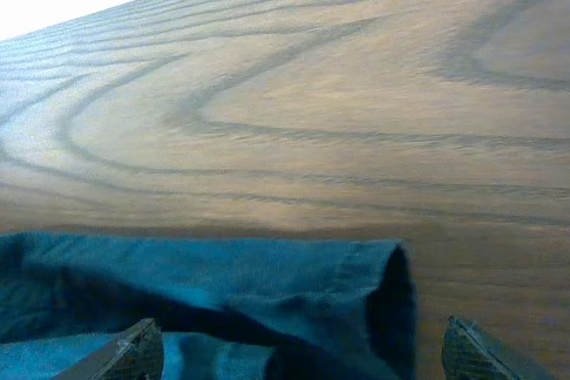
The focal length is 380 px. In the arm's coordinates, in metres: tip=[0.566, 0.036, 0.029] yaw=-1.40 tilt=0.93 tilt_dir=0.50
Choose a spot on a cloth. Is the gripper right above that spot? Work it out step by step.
Cloth: pixel (284, 314)
Going straight down, the gripper lands at: (336, 356)
Error right in the image ≈ -0.017 m
Error up in the image ≈ 0.013 m
Image right, in the arm's axes = (cos(yaw), sin(yaw)) = (cos(-1.40), sin(-1.40)) = (0.170, -0.985)
Image up, in the arm's axes = (-sin(yaw), cos(yaw)) = (0.985, 0.170)
Move = error right * image right + error up * image up = -0.017 * (0.170, -0.985) + 0.013 * (0.985, 0.170) = (0.010, 0.019) m
New position = tip + move = (0.566, 0.036) + (0.010, 0.019) = (0.576, 0.055) m
Distance to move = sqrt(0.010^2 + 0.019^2) = 0.021 m
Lined up (within 0.02 m)? 0.021 >= 0.02, so no
